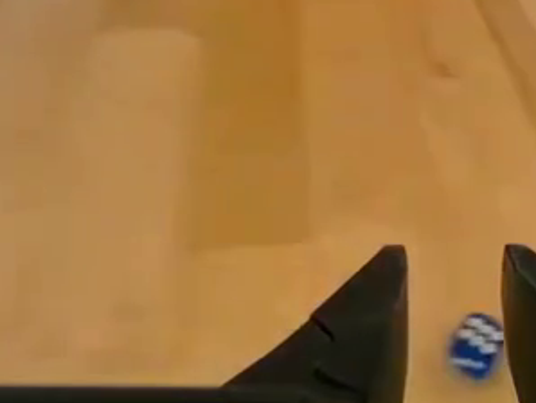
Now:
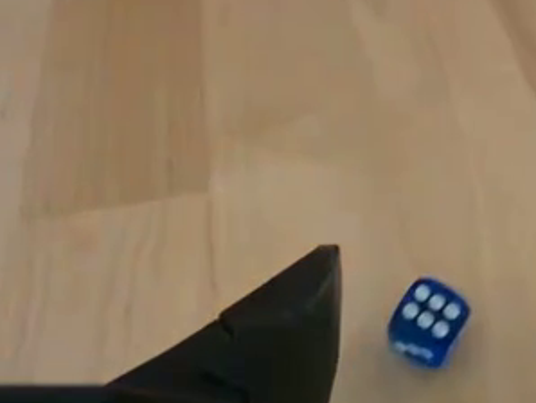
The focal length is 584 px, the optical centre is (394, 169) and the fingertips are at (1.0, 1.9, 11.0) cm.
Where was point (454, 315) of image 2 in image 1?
[498, 338]
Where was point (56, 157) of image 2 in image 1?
[203, 208]
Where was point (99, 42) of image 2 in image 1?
[230, 124]
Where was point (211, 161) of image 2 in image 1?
[315, 219]
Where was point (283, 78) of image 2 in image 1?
[368, 162]
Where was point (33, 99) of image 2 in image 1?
[183, 164]
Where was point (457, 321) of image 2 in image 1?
[500, 343]
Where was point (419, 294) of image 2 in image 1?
[472, 322]
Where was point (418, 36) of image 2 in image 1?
[470, 138]
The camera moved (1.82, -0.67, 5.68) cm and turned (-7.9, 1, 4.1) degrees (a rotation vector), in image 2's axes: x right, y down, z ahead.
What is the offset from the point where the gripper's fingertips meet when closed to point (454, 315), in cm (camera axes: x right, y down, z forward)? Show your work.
Same point in image 1: (498, 338)
Lens distortion: small
Without the rotation = (498, 338) rotated by (7.9, -1, -4.1) degrees = (493, 246)
Shift in y = 246 - 315 = -69 px
Pixels from centre = 246 - 169 = 77 px
Depth = (focal length * move down - pixels from centre * move ahead) / shift = (584 * (-0.67) - 77 * 5.68) / (-69) = (-391.28 - 437.36) / (-69) = -828.64 / (-69) = 12.0 cm
Right of the camera = (x - centre x) * depth / focal length = (454 - 394) * 12.0 / 584 = 1.2 cm
Down from the camera = (y - centre y) * depth / focal length = (315 - 169) * 12.0 / 584 = 3.0 cm
Offset = (right, down, depth) - fingertips = (1.2, 3.0, 12.0) - (1.0, 1.9, 11.0) = (0.2, 1.1, 1.0) cm
Between the fingers? maybe
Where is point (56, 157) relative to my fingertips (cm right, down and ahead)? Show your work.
Same point in image 1: (203, 208)
Lens distortion: small
Without the rotation = (203, 208) rotated by (7.9, -1, -4.1) degrees = (192, 141)
Shift in x = 192 - 56 = 136 px
Pixels from centre = 192 - 394 = -202 px
Depth = (focal length * move right - pixels from centre * move ahead) / shift = (584 * 1.82 - (-202) * 5.68) / 136 = (1062.88 - (-1147.36)) / 136 = 2210.24 / 136 = 16.3 cm
Right of the camera = (x - centre x) * depth / focal length = (56 - 394) * 16.3 / 584 = -9.4 cm
Down from the camera = (y - centre y) * depth / focal length = (157 - 169) * 16.3 / 584 = -0.3 cm
Offset = (right, down, depth) - fingertips = (-9.4, -0.3, 16.3) - (1.0, 1.9, 11.0) = (-10.4, -2.2, 5.3) cm
Between the fingers? no
